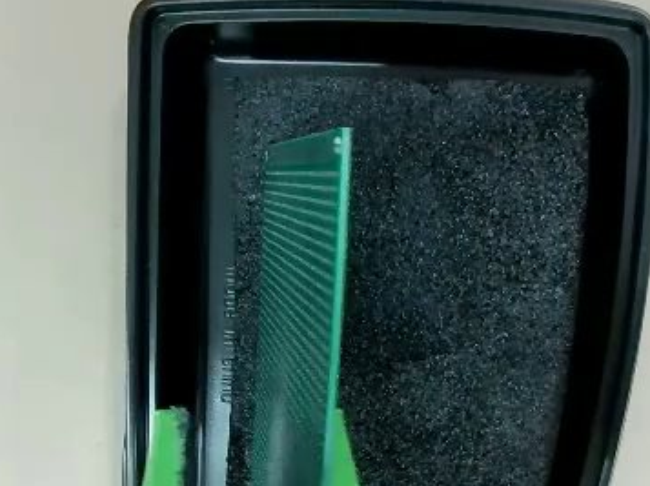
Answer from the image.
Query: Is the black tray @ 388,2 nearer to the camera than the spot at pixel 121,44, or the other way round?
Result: the black tray @ 388,2
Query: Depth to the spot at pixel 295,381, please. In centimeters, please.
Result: 13.2 cm
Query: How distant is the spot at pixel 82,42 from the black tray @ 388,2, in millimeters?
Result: 102 mm
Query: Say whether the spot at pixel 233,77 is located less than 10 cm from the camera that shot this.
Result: no
